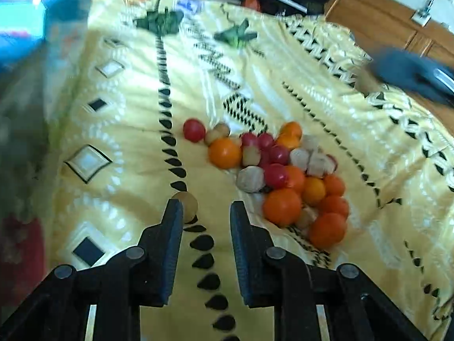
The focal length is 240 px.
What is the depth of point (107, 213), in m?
0.177
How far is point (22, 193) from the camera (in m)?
0.118
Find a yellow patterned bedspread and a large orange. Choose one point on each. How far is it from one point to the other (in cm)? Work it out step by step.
Yellow patterned bedspread: pixel (138, 151), depth ≈ 24.6 cm
Large orange: pixel (283, 204), depth ≈ 23.6 cm
Offset across the image ≈ 15.9 cm
Depth offset = 24.6 − 23.6 = 1.0 cm
Total distance = √(offset across the image² + depth offset²) = √(15.9² + 1.0²) = 15.9 cm
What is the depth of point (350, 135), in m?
0.463
